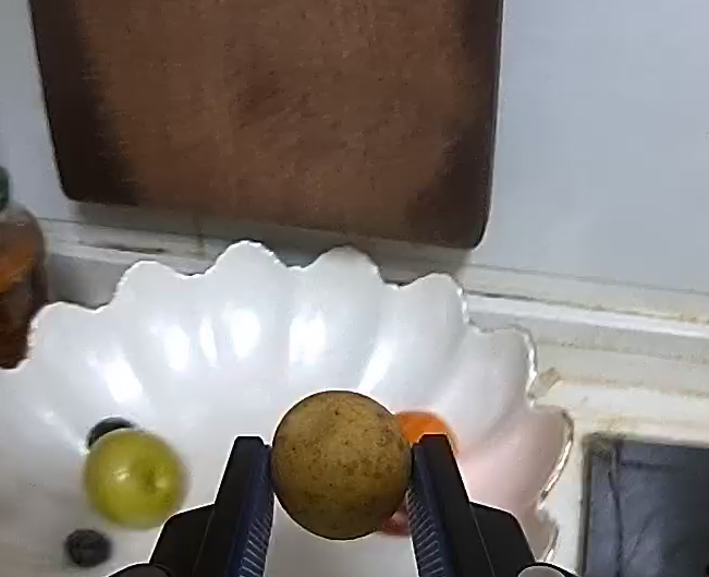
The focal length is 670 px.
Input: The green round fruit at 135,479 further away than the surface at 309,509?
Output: yes
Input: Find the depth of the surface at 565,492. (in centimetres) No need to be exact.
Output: around 32 cm
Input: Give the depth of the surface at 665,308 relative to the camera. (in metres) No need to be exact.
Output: around 0.37 m
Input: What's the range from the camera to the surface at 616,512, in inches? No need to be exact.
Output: around 12 in
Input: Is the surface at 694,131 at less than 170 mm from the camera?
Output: no
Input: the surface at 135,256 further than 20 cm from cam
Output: yes
